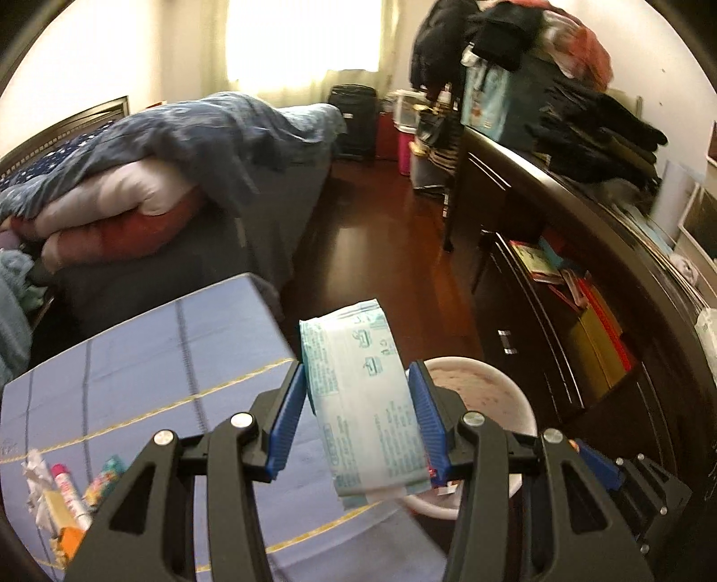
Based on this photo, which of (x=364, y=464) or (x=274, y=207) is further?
(x=274, y=207)

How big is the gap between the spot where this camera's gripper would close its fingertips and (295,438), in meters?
0.123

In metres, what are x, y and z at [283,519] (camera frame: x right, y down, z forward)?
(-0.057, 0.167, 0.151)

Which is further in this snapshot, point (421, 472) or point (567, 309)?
point (567, 309)

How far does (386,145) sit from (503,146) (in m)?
1.868

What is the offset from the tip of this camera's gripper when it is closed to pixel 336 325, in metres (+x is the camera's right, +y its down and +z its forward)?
(-0.011, -0.021, 0.001)

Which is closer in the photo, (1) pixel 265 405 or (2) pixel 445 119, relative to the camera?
(1) pixel 265 405

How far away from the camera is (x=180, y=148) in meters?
0.279

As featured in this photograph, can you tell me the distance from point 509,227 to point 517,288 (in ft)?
0.744

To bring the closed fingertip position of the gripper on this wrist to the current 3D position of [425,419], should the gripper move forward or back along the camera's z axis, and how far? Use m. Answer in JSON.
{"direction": "back", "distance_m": 0.041}

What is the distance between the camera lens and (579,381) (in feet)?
1.305

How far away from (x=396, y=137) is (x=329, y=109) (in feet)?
3.531

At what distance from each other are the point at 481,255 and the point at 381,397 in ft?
2.974

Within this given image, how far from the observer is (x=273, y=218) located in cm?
69.6

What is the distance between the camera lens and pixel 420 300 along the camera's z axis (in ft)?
3.550

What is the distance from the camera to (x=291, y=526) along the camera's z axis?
0.148 metres

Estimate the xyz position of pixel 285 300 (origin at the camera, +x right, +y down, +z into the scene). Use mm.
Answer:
(-285, 10, 1033)

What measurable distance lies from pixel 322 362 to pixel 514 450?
8.5cm

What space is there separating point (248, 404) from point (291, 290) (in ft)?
2.886

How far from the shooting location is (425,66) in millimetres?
965

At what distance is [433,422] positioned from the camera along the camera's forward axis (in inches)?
3.11

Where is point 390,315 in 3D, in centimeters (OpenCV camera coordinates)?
(11.6, 6.6, 101.9)

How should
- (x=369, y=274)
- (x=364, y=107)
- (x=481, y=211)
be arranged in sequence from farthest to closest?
(x=364, y=107) → (x=369, y=274) → (x=481, y=211)

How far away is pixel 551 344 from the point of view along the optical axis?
19.23 inches

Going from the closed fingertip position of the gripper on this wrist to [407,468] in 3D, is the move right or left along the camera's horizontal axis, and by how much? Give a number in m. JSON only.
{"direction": "right", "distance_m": 0.020}

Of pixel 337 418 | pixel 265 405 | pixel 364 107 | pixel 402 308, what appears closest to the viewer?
pixel 265 405

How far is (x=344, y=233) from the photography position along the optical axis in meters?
1.410
